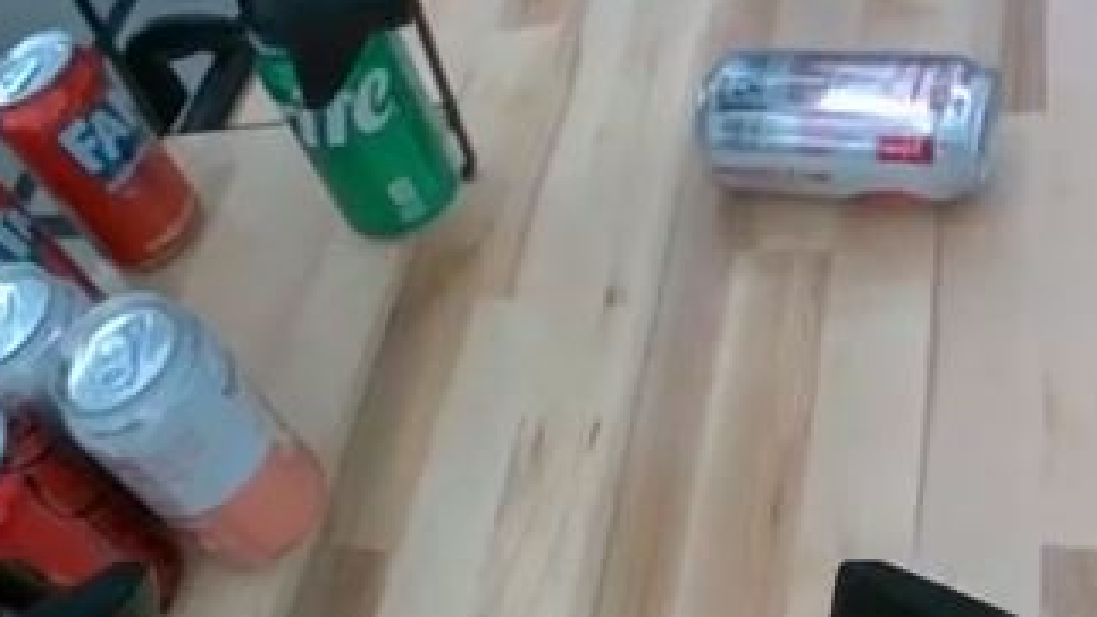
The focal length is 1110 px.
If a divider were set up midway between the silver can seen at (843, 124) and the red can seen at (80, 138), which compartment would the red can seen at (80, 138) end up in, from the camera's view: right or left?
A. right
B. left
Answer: B
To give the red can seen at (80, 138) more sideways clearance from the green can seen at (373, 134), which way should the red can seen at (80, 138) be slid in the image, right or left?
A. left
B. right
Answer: A
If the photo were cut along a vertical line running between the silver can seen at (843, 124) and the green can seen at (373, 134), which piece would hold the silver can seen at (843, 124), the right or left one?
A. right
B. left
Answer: A
